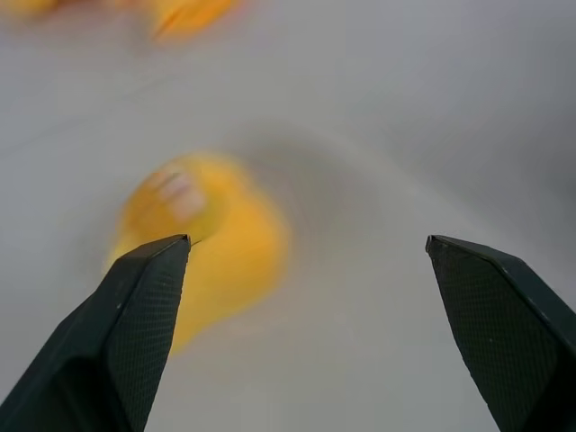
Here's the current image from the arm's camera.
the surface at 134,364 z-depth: 6.5 cm
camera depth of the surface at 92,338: 5.7 cm
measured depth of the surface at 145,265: 7.3 cm
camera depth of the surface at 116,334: 5.9 cm
